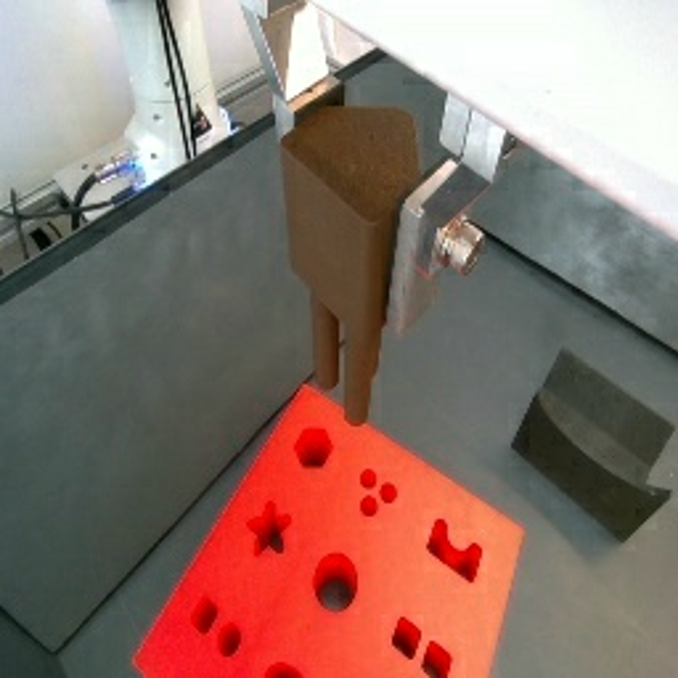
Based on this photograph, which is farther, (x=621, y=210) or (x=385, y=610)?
(x=621, y=210)

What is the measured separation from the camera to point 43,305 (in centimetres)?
34.7

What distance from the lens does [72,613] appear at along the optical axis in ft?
1.173

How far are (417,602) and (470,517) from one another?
0.075m

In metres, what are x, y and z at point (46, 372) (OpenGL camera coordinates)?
(-0.241, -0.019, -0.347)

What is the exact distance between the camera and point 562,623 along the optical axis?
1.189 ft

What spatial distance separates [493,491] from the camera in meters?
0.425

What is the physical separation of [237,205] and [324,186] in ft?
1.166

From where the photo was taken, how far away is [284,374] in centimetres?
47.5

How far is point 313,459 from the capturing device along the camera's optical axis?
42.9cm

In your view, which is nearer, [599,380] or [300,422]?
[300,422]

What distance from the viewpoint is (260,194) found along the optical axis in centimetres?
46.3

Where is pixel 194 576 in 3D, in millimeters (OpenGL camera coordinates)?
(-112, -144, -338)

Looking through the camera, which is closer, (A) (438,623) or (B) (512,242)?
(A) (438,623)

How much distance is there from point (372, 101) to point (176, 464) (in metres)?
0.416

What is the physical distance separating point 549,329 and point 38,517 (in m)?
0.576

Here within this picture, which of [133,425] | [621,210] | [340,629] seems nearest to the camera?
[340,629]

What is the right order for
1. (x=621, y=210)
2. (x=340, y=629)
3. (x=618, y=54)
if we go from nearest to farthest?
(x=618, y=54)
(x=340, y=629)
(x=621, y=210)

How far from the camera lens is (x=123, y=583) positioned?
15.02 inches

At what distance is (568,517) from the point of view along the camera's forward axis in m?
0.411

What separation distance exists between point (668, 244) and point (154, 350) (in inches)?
24.01

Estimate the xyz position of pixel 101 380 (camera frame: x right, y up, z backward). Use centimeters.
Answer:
(-20.7, -2.6, -37.3)

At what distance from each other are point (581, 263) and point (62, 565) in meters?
0.647
